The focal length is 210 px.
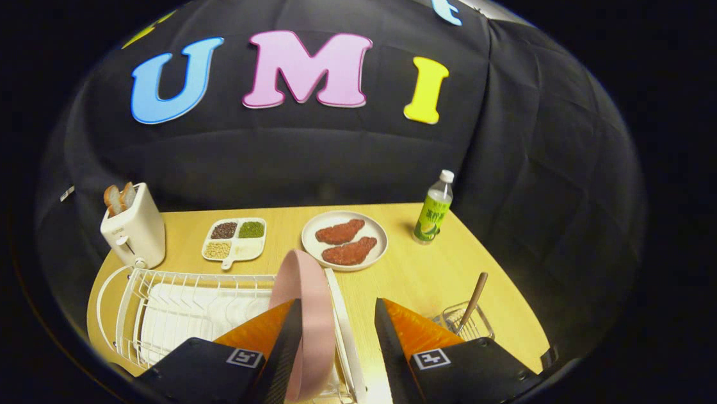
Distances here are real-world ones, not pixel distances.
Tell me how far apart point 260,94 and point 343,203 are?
0.495m

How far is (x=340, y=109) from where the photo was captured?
1.839 ft

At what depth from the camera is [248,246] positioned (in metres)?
0.401

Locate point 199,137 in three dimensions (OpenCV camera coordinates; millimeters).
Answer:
(-441, -222, 440)

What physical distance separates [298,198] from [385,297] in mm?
457

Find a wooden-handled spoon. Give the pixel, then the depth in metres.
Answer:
[473,298], 0.245 metres

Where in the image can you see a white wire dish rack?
(186, 311)

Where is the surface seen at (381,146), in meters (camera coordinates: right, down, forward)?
(0.077, -0.212, 0.674)

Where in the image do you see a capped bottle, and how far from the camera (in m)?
(433, 208), 0.448 m

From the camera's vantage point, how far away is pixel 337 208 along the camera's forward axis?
0.593 metres

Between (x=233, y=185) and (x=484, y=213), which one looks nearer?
(x=233, y=185)

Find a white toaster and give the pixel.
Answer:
(134,233)

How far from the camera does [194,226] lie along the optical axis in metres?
0.441

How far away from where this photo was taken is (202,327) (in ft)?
0.684

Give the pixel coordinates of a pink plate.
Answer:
(309, 324)

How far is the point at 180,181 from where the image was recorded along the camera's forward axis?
0.473 m

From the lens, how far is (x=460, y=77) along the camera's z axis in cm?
62.0

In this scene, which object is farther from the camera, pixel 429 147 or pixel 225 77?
pixel 429 147

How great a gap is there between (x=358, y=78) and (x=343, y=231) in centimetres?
50.3

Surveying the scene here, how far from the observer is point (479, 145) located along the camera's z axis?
31.89 inches

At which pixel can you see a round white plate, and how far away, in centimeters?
(319, 249), 43.0 centimeters

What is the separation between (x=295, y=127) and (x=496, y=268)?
27.70 inches

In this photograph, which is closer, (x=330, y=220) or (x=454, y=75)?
(x=330, y=220)
